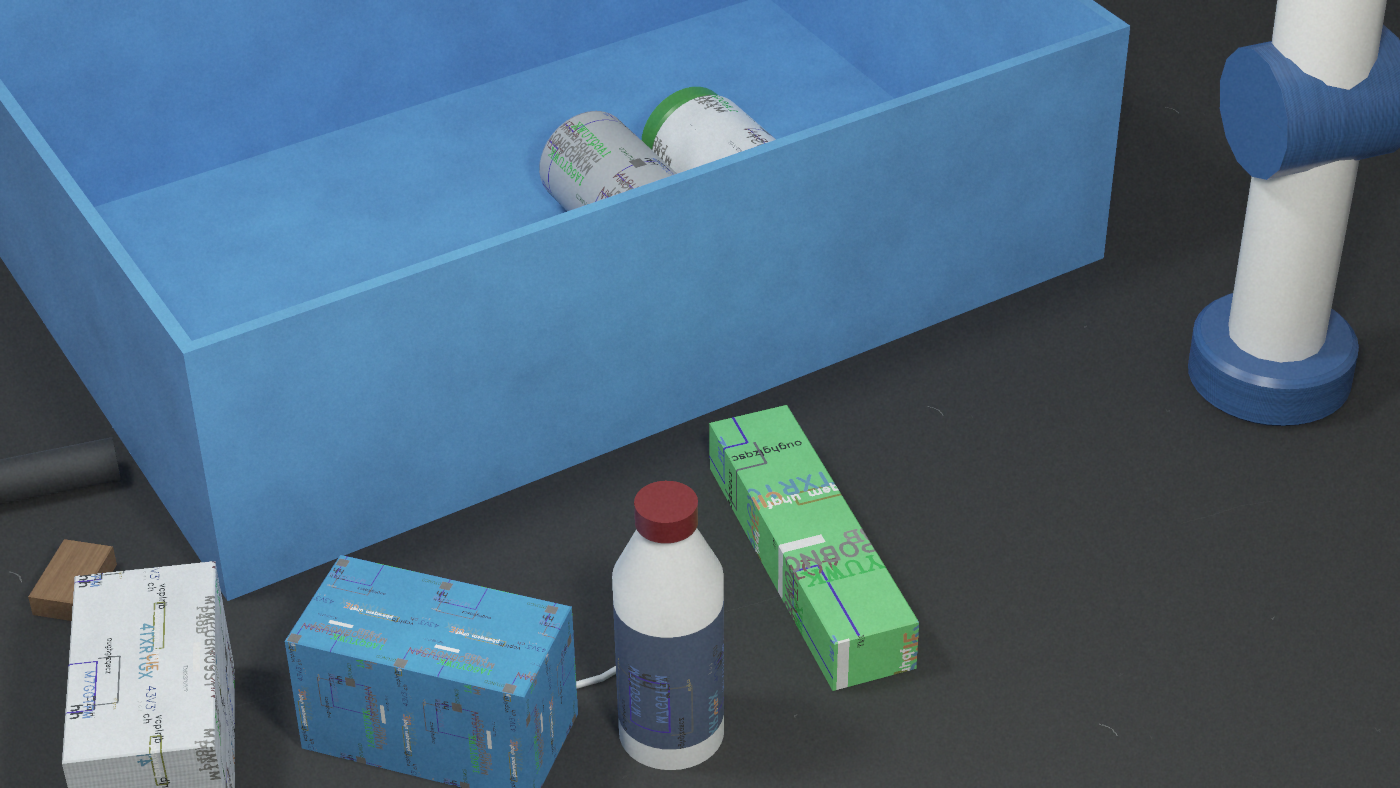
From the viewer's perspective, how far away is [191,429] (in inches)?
50.09

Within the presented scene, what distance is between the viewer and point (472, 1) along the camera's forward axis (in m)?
1.697

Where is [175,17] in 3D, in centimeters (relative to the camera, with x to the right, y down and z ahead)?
(-33.6, -24.1, 158.1)

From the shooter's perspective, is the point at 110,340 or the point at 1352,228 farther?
the point at 1352,228

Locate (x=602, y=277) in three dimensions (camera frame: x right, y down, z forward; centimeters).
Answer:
(-5.3, -6.4, 135.4)

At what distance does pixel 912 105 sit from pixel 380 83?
44.6 centimetres

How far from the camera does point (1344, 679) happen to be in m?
1.284

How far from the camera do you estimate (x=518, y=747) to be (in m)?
1.197

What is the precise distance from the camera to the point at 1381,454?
142.3cm

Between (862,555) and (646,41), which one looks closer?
(862,555)

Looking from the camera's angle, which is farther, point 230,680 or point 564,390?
point 564,390

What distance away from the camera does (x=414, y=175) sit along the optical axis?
1.651 metres

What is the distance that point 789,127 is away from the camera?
1693 millimetres

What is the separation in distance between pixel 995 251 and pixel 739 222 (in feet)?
0.676

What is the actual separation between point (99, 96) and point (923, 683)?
2.216 feet

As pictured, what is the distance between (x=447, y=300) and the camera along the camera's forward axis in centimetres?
130.3

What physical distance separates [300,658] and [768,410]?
32.8 cm
